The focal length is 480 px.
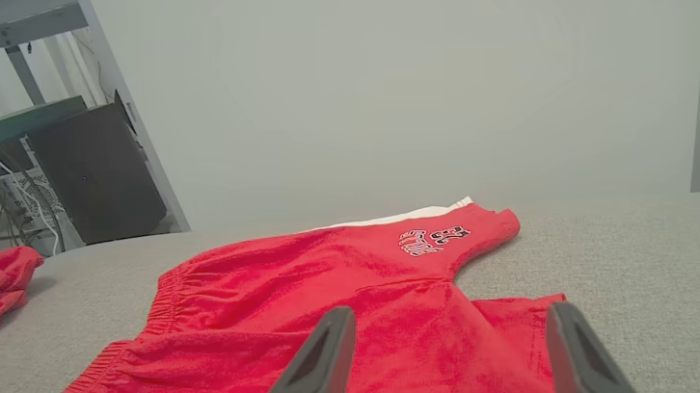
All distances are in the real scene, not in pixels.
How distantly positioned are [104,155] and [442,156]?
1431mm

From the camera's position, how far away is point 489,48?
0.714 metres

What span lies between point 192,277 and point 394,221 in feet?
0.666

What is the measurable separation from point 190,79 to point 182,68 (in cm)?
2.0

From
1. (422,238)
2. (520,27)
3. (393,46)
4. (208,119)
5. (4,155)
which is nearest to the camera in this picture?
(422,238)

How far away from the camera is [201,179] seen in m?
0.998

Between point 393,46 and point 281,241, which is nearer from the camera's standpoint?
point 281,241

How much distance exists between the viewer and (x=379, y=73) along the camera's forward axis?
0.790 meters

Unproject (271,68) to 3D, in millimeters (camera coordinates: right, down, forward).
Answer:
(-121, -201, 853)

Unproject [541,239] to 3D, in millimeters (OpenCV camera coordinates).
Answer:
(159, 34, 380)

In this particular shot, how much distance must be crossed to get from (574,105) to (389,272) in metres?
0.487

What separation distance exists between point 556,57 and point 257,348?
59.9 centimetres

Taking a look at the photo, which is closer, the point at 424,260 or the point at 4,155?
the point at 424,260

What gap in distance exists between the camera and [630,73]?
0.651 m

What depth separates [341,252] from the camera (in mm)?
419

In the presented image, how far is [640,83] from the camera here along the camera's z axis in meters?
0.649

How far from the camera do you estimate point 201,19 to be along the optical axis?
0.867 metres

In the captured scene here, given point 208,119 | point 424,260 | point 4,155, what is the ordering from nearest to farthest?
point 424,260 → point 208,119 → point 4,155

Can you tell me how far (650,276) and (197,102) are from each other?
2.679ft

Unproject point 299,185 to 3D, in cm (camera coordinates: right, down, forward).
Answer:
(-8.9, -1.7, 92.3)

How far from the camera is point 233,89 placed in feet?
2.930

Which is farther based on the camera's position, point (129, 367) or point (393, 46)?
point (393, 46)

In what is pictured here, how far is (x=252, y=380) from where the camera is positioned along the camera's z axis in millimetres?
287
